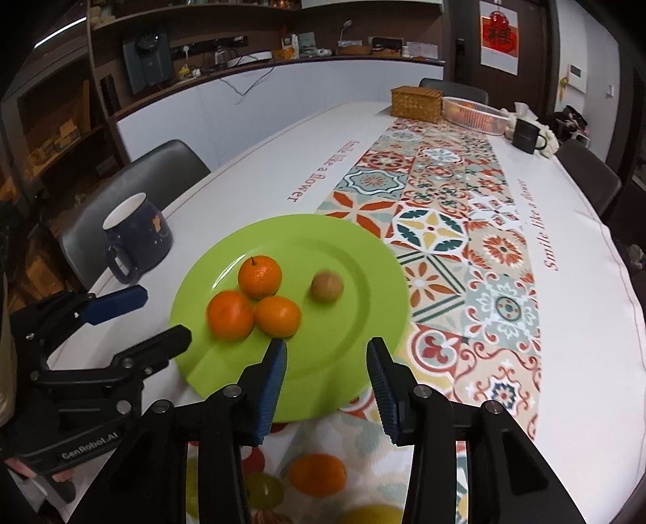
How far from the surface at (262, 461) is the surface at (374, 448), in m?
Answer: 0.080 m
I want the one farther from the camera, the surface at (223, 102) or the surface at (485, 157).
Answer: the surface at (223, 102)
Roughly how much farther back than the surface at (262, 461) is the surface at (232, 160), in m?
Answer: 0.363 m
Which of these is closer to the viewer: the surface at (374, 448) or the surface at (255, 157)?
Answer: the surface at (374, 448)
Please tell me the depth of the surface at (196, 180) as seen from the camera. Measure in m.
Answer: 0.472 m
